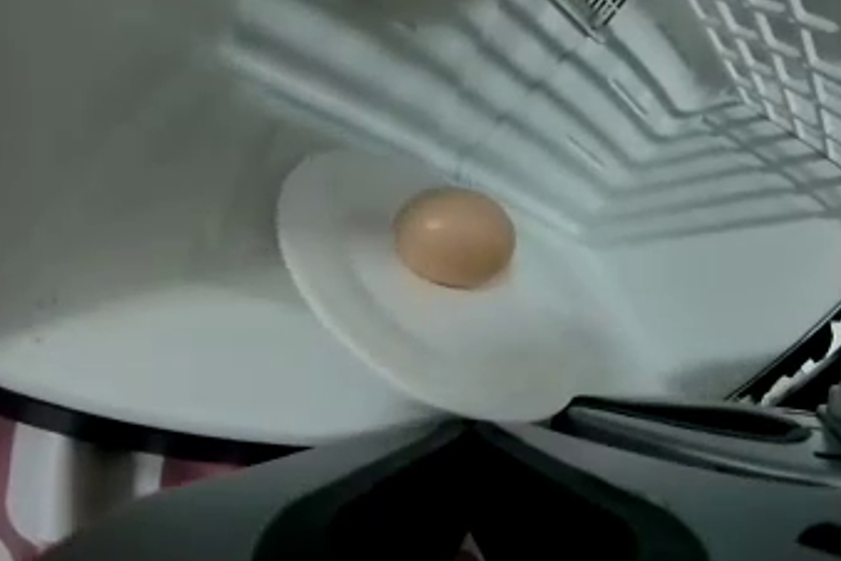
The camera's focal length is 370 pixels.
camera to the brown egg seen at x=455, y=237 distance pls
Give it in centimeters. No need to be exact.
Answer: 14 cm
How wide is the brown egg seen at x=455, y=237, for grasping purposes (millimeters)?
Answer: 48 mm
